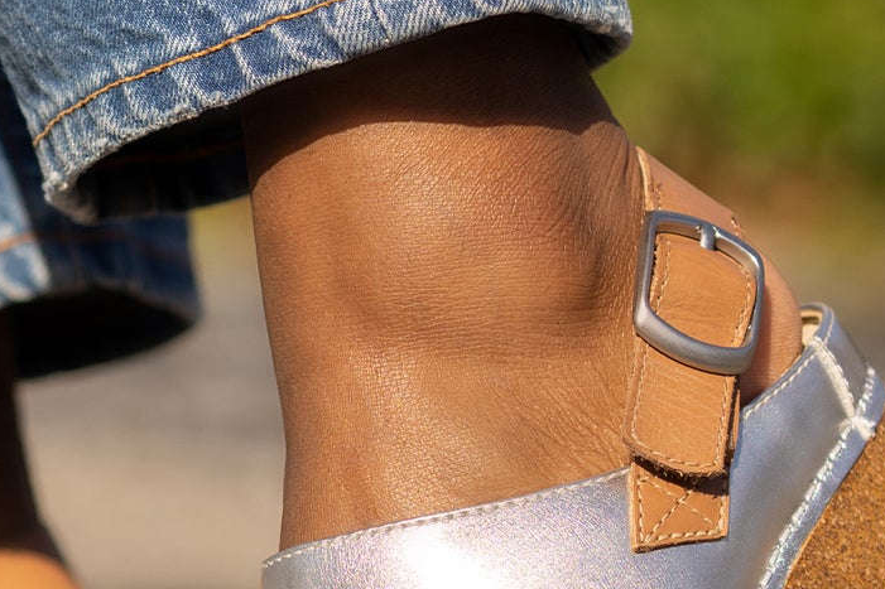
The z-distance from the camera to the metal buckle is 88.6 centimeters.
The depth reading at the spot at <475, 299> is 87.2 centimeters.
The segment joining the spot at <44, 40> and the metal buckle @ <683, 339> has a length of 14.3 centimeters.
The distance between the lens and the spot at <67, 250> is 102.1 centimeters.
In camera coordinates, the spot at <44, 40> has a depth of 87.2 centimeters.
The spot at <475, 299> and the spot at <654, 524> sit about 5.9 centimeters from each other.
